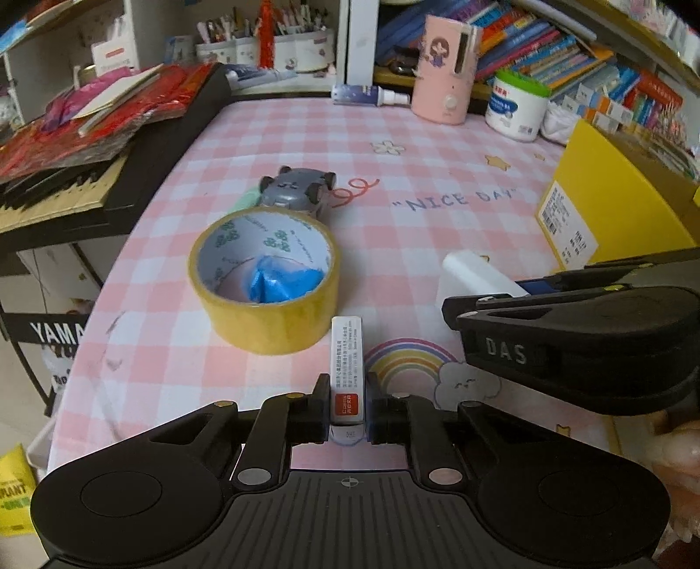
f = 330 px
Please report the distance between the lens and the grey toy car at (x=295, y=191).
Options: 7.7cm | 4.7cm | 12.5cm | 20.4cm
20.4cm

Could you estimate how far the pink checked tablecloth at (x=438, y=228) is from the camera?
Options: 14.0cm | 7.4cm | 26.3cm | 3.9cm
26.3cm

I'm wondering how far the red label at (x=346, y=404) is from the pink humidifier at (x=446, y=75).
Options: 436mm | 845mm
436mm

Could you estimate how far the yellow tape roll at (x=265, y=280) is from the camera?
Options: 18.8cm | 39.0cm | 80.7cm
18.8cm

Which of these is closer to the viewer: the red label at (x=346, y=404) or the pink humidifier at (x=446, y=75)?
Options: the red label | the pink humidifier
the red label

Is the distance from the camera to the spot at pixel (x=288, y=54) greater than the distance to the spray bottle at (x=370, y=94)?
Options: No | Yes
Yes

